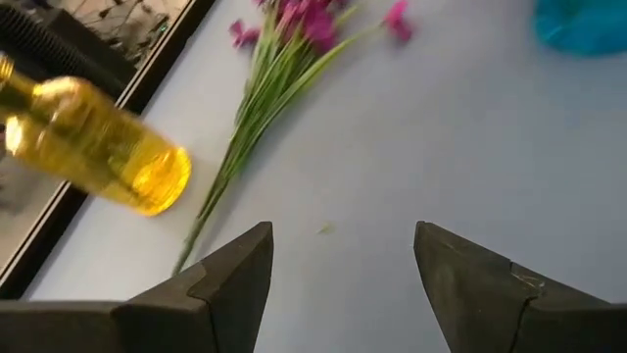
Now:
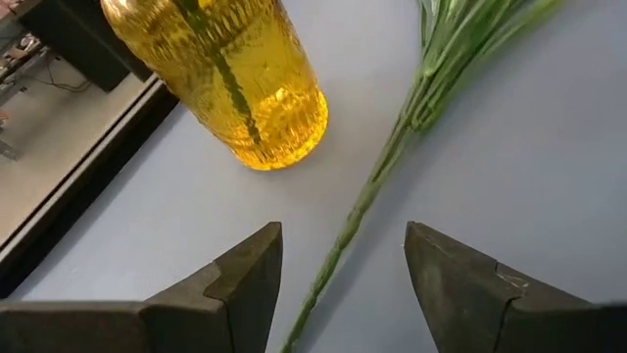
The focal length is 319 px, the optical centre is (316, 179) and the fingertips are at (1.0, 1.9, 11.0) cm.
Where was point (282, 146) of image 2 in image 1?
[159, 197]
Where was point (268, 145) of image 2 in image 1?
[148, 199]
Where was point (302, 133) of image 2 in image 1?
[170, 185]
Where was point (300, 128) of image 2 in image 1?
[167, 183]
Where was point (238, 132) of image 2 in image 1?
[124, 197]
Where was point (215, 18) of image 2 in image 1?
[81, 133]
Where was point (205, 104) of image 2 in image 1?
[98, 186]
